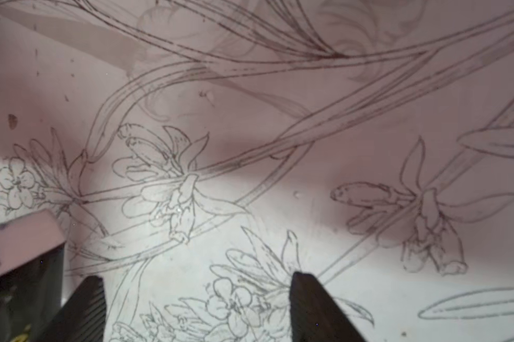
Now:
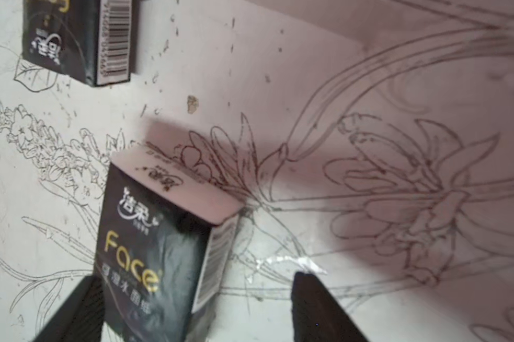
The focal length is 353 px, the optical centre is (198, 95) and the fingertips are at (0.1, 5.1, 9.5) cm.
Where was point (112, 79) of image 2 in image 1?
out of view
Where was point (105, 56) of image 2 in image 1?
out of view
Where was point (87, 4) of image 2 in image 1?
out of view
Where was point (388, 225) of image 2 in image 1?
[156, 204]
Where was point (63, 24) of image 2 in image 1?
out of view
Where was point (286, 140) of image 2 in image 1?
[85, 147]
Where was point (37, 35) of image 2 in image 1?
out of view
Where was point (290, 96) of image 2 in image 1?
[84, 112]
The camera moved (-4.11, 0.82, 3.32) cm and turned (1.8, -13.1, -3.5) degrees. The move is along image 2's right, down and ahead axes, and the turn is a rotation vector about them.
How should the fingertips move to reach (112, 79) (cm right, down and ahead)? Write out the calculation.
Same point in image 1: out of view, so can't triangulate
Estimated depth: about 13.0 cm
Right of the camera = (x - centre x) * depth / focal length = (112 - 198) * 13.0 / 353 = -3.2 cm
Down from the camera = (y - centre y) * depth / focal length = (79 - 95) * 13.0 / 353 = -0.6 cm
From the fingertips = (right, down, depth) - fingertips = (-3.2, -0.6, 13.0) - (0.1, 5.1, 9.5) = (-3.3, -5.7, 3.5) cm
Between the fingers? no
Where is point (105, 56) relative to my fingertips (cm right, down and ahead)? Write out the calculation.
Same point in image 1: out of view, so can't triangulate
Estimated depth: about 12.4 cm
Right of the camera = (x - centre x) * depth / focal length = (105 - 198) * 12.4 / 353 = -3.3 cm
Down from the camera = (y - centre y) * depth / focal length = (56 - 95) * 12.4 / 353 = -1.4 cm
From the fingertips = (right, down, depth) - fingertips = (-3.3, -1.4, 12.4) - (0.1, 5.1, 9.5) = (-3.4, -6.5, 2.9) cm
Between the fingers? no
